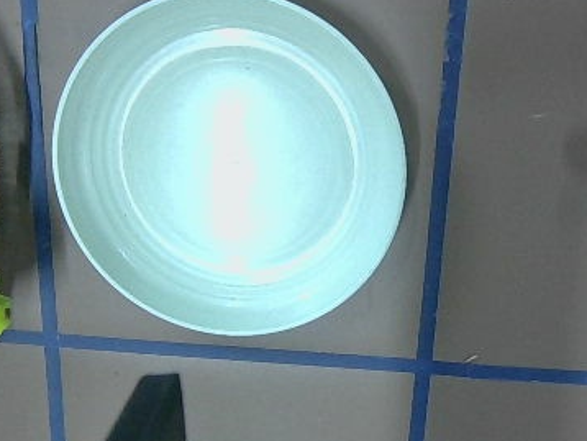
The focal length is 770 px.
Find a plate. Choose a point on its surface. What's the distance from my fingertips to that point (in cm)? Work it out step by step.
Where the fingertips would meet: at (412, 387), depth: about 15.9 cm
Plate: at (230, 154), depth: about 43.8 cm
Ahead = object depth - fingertip depth = 43.8 - 15.9 = 27.9 cm
Right of the fingertips: about -8.4 cm
Down from the fingertips: about -6.5 cm
Total distance = sqrt(ahead^2 + right^2 + down^2) = sqrt(27.9^2 + (-8.4)^2 + (-6.5)^2) = 29.9 cm
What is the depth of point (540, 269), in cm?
45.8
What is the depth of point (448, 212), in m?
0.450
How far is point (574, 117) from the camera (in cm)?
43.0
